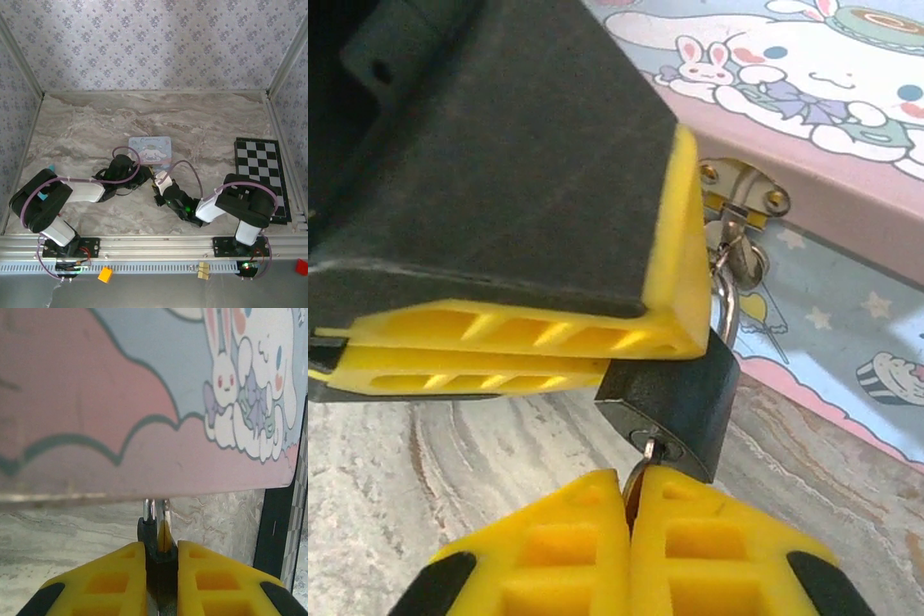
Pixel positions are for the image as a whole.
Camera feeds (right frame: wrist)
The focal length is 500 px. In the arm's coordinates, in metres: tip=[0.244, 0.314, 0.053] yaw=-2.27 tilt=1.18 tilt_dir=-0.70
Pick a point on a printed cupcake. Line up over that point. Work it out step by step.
Printed cupcake: pixel (889, 376)
Where the gripper would land: (631, 498)
Error right in the image ≈ 0.062 m
Error up in the image ≈ 0.031 m
Image right, in the arm's axes = (cos(yaw), sin(yaw)) = (cos(-2.27), sin(-2.27)) = (-0.644, -0.765)
Image up, in the arm's axes = (-sin(yaw), cos(yaw)) = (0.765, -0.644)
Move = error right × image right + error up × image up = 0.062 × (-0.644, -0.765) + 0.031 × (0.765, -0.644) = (-0.016, -0.067) m
Target = tip + move = (0.244, 0.314) + (-0.016, -0.067) = (0.228, 0.247) m
Length of the move = √((-0.016)² + (-0.067)²) = 0.069 m
Lined up to begin with (within 0.02 m)? 0.069 ≥ 0.02, so no
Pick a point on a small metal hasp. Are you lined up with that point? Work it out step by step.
Small metal hasp: pixel (741, 189)
Where the gripper would land: (631, 498)
Error right in the image ≈ 0.025 m
Error up in the image ≈ 0.056 m
Image right, in the arm's axes = (cos(yaw), sin(yaw)) = (cos(-2.27), sin(-2.27)) = (-0.644, -0.765)
Image up, in the arm's axes = (-sin(yaw), cos(yaw)) = (0.765, -0.644)
Move = error right × image right + error up × image up = 0.025 × (-0.644, -0.765) + 0.056 × (0.765, -0.644) = (0.027, -0.055) m
Target = tip + move = (0.244, 0.314) + (0.027, -0.055) = (0.271, 0.259) m
Length of the move = √(0.027² + (-0.055)²) = 0.061 m
Lined up (within 0.02 m)? 0.061 ≥ 0.02, so no
